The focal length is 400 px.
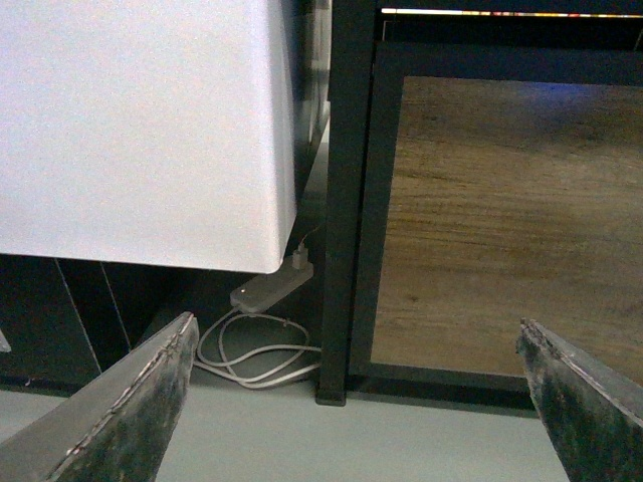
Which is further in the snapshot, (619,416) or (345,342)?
(345,342)

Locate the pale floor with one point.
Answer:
(252, 433)

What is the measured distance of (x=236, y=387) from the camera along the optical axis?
0.731m

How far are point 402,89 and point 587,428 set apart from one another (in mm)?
378

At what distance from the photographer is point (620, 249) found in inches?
18.38

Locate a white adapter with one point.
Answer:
(269, 291)

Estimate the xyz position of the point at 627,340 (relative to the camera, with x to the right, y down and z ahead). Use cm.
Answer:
(41.5, 13.0, 53.7)

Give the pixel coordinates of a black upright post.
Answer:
[344,201]

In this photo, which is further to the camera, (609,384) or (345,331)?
(345,331)

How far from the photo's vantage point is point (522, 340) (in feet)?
0.324

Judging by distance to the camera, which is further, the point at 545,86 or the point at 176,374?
the point at 545,86

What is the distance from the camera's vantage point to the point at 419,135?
423 mm

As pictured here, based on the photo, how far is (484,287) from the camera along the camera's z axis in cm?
51.8

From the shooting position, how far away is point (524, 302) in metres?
0.521

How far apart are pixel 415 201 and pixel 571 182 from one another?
166mm

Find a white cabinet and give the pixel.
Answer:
(142, 132)

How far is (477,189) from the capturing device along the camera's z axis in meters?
0.447

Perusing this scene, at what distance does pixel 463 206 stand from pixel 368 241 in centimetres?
12.0

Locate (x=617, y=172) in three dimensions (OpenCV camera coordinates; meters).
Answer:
(0.314, -0.077, 0.419)

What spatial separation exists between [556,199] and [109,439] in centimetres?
48.6

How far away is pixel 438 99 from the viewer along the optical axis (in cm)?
40.2
